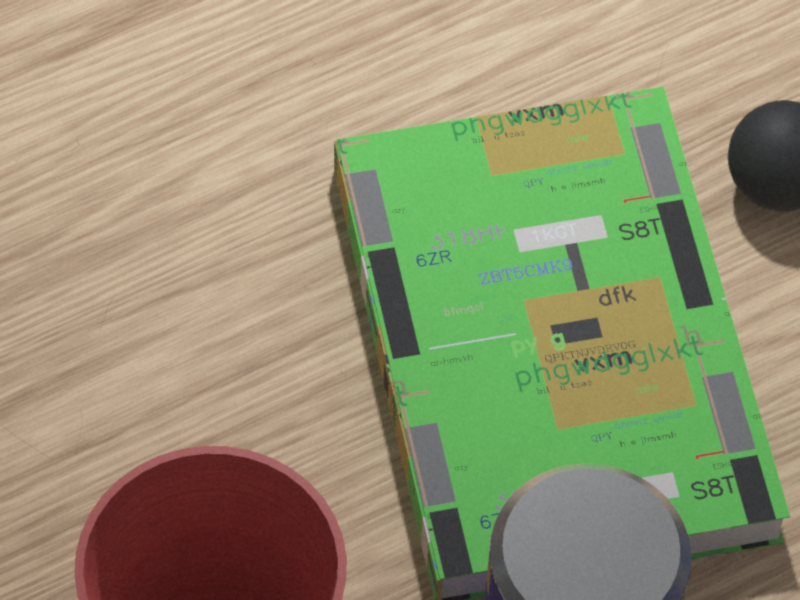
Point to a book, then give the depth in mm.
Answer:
(552, 322), 1291 mm

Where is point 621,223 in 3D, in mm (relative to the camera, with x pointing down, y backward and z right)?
(-29, -1313, 84)

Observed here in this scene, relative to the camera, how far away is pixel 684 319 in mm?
1293

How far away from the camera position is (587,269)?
51.29 inches

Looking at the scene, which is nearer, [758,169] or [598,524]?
[598,524]

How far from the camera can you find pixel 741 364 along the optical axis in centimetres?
128.3

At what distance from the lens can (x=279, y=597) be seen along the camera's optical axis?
123.3cm

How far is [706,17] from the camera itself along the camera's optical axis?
54.70 inches

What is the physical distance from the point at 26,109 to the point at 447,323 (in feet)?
0.65

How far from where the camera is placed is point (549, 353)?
1284 millimetres

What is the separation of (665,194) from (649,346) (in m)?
0.07

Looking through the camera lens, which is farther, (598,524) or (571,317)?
(571,317)

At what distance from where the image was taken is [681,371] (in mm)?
1281

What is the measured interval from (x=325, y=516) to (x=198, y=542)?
2.72 inches

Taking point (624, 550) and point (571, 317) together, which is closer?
point (624, 550)

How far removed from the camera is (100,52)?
1.37 metres

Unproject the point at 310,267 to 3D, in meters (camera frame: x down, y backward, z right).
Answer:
(-0.012, -1.326, -0.034)

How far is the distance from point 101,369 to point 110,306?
27mm
